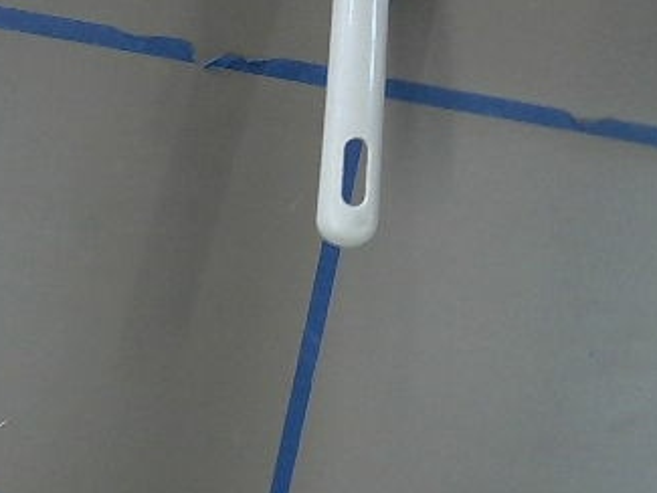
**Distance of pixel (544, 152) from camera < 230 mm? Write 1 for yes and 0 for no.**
0

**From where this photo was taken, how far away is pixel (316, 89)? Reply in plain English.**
Along the camera's viewing axis, pixel (316, 89) is 454 mm out.

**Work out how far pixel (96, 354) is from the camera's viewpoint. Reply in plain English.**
Pixel (96, 354) is at a depth of 458 mm.

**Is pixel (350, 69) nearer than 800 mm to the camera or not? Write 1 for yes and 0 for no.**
1

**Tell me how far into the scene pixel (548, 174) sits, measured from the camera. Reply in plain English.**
From the lens, pixel (548, 174) is about 486 mm away.

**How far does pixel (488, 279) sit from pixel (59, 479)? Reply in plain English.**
The actual distance between pixel (59, 479) and pixel (488, 279) is close to 241 mm.

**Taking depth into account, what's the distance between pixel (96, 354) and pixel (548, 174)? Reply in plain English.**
A straight line from pixel (96, 354) to pixel (548, 174) would be 244 mm long.

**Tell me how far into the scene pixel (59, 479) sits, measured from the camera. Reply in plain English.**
The distance between the lens and pixel (59, 479) is 467 mm.

